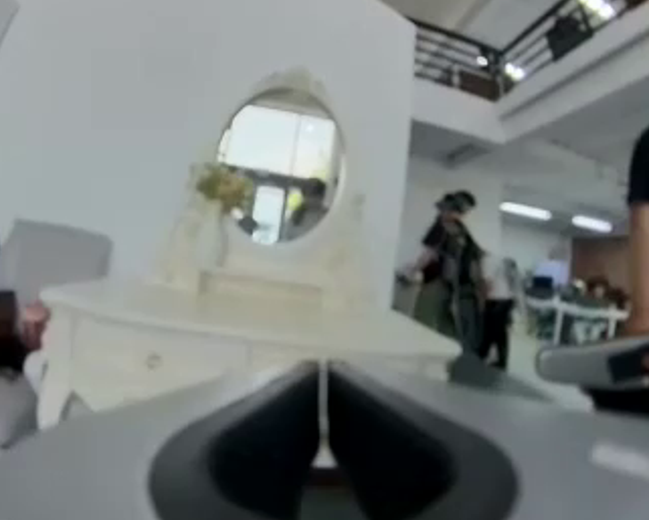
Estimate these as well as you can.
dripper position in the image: Not in view.
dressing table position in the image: 199,342
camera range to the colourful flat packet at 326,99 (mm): Colourful flat packet not visible.
